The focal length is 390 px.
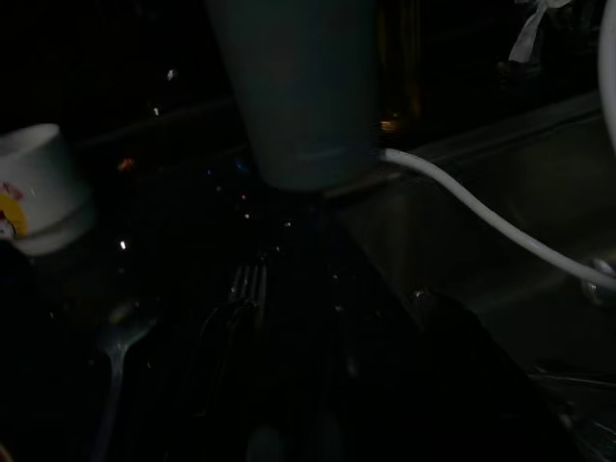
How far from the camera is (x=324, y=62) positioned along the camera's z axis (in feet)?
0.840

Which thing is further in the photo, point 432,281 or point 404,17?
point 432,281

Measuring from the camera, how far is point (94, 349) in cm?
21.8

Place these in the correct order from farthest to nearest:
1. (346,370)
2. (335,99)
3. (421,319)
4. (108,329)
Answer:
(335,99), (108,329), (346,370), (421,319)

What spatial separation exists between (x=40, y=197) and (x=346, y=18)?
25.4cm

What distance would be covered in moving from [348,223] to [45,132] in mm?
258

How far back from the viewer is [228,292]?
23.9 centimetres

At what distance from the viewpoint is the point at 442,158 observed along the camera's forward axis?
0.358 m

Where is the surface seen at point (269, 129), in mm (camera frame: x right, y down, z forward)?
(-31, -78, 289)

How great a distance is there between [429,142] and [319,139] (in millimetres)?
128

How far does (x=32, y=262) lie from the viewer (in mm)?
306

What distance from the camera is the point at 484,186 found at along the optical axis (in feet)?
1.224

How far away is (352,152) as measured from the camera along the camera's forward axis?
12.13 inches

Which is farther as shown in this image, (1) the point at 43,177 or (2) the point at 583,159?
(2) the point at 583,159

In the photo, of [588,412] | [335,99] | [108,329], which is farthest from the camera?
[588,412]

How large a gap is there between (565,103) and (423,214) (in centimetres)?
19.4

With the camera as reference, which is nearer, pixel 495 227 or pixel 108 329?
pixel 108 329

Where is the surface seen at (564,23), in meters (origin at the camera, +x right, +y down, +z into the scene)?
(0.232, -0.193, 0.349)

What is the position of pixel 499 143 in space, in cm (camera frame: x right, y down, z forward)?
(18.0, -8.7, 36.8)

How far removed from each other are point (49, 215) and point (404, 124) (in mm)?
317

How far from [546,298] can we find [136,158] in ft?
1.500

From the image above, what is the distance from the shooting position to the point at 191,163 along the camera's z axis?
38.7 centimetres

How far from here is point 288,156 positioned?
0.299 meters
